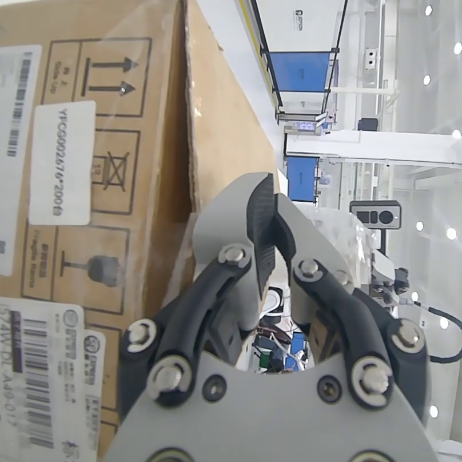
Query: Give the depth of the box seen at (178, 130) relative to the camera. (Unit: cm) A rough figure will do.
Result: approximately 11 cm
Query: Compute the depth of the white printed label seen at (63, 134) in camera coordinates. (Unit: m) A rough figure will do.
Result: approximately 0.11 m
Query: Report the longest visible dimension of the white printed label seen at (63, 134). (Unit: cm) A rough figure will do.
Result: approximately 5 cm
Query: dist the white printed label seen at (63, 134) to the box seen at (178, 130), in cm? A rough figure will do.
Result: approximately 5 cm
